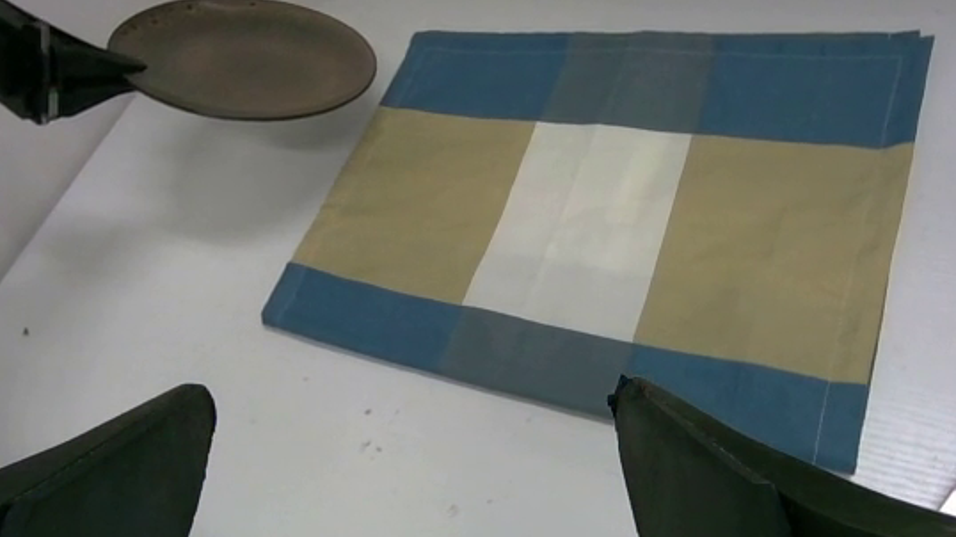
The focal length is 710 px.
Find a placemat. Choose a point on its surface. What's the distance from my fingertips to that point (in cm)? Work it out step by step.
Where the fingertips would meet: at (412, 394), depth ≈ 14.9 cm
Placemat: at (558, 214), depth ≈ 57.6 cm
Forward = object depth − fingertip depth = 57.6 − 14.9 = 42.7 cm
Right of the fingertips ≈ 10.5 cm
Down from the fingertips ≈ -9.2 cm
Straight-line distance = √(forward² + right² + down²) = √(42.7² + 10.5² + (-9.2)²) = 44.9 cm
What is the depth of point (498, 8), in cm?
73.6
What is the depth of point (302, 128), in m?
0.74
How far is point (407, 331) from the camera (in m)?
0.57
